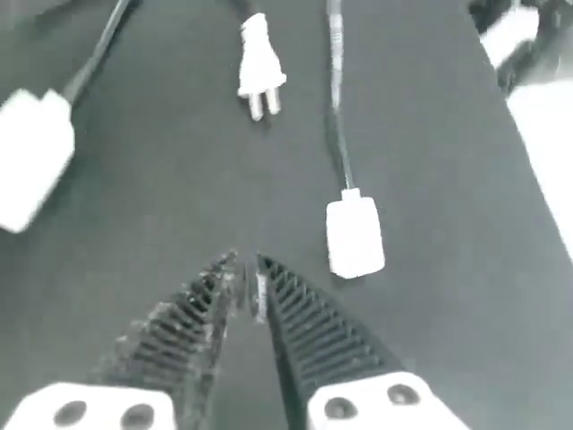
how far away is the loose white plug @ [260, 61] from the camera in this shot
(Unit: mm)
About 230 mm.
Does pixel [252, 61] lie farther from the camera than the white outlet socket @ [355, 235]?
No.
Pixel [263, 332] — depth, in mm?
About 269 mm.
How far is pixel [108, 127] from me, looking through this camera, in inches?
About 8.5 in.
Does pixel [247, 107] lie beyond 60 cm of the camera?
No.
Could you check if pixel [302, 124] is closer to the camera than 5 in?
No.
